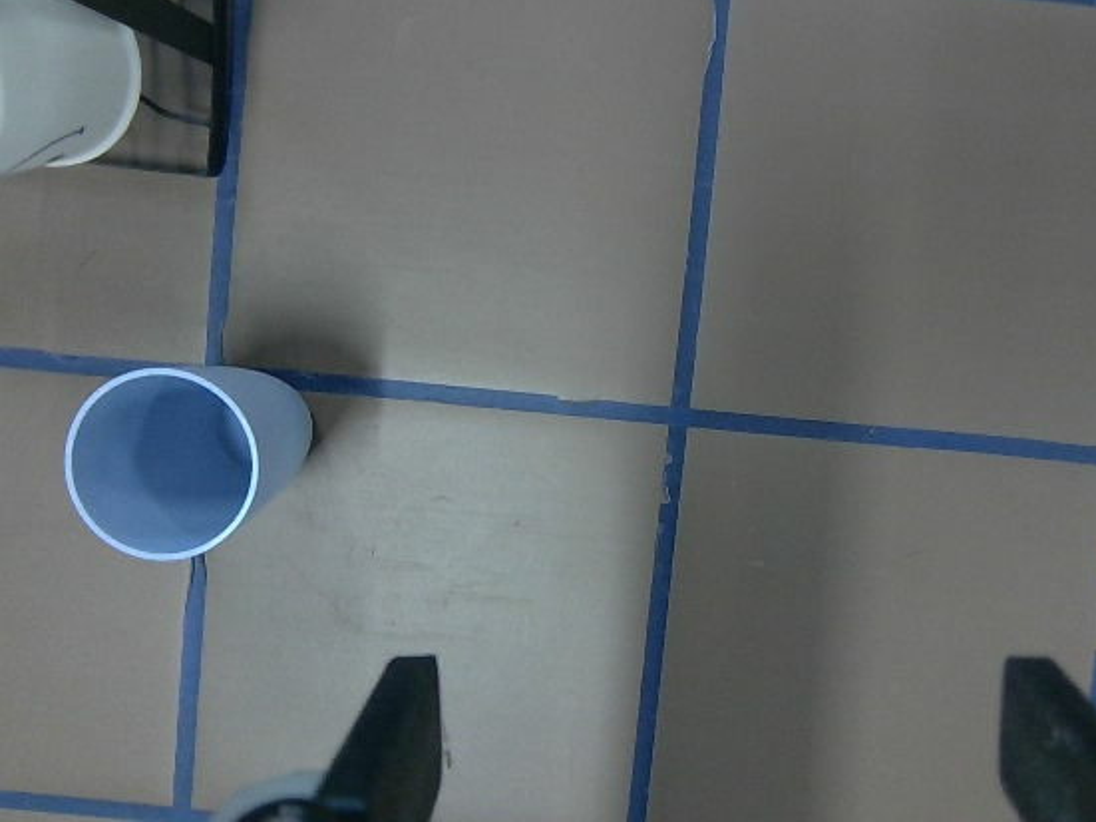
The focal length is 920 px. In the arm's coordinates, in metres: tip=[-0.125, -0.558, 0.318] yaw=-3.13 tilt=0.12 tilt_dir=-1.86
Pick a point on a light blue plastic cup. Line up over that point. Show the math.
Light blue plastic cup: pixel (180, 452)
Going straight down, the gripper lands at: (650, 457)
Offset right in the image ≈ -0.229 m
Offset up in the image ≈ 0.011 m
Image right, in the arm's axes = (cos(yaw), sin(yaw)) = (cos(-3.13), sin(-3.13)) = (-1.000, -0.012)
Image up, in the arm's axes = (-sin(yaw), cos(yaw)) = (0.012, -1.000)
Move = offset right × image right + offset up × image up = -0.229 × (-1.000, -0.012) + 0.011 × (0.012, -1.000) = (0.229, -0.008) m
Target = tip + move = (-0.125, -0.558) + (0.229, -0.008) = (0.104, -0.566) m
Distance to move = √(0.229² + (-0.008)²) = 0.229 m
Lined up before the move (within 0.02 m)? 0.229 ≥ 0.02, so no
